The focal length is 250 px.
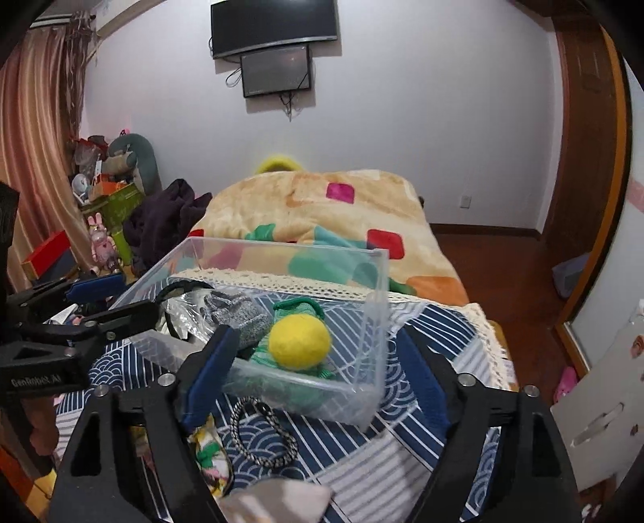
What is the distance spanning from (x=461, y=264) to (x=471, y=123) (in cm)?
91.3

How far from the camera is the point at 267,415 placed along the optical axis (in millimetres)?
181

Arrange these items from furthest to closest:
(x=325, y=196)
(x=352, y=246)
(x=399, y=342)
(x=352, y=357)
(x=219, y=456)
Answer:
1. (x=325, y=196)
2. (x=352, y=246)
3. (x=352, y=357)
4. (x=219, y=456)
5. (x=399, y=342)

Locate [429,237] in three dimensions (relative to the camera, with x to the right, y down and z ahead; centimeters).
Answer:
(29.0, -7.3, 57.8)

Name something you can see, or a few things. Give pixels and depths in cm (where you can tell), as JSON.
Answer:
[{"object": "bagged grey glove", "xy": [241, 314], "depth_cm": 22.0}, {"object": "clear plastic bin", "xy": [376, 322]}, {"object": "yellow ball", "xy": [300, 342], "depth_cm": 17.1}, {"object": "patchwork blanket", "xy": [322, 205], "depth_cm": 64.0}, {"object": "braided cord", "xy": [263, 432]}]

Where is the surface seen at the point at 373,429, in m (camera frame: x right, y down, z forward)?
(0.048, 0.131, 0.165)

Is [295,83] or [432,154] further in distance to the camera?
[432,154]

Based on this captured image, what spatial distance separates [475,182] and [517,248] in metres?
0.611

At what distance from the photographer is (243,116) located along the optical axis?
1.252 meters

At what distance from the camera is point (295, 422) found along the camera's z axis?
0.175 meters

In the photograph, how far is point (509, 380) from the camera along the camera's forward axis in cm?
17.9

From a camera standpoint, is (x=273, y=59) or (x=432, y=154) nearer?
(x=273, y=59)

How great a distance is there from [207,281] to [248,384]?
0.712 feet

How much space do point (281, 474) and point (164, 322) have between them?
0.592 feet

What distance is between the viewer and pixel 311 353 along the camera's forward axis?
0.170 metres

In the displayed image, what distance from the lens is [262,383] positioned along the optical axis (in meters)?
0.153

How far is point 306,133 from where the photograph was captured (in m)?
1.314

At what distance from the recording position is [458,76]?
0.976 meters
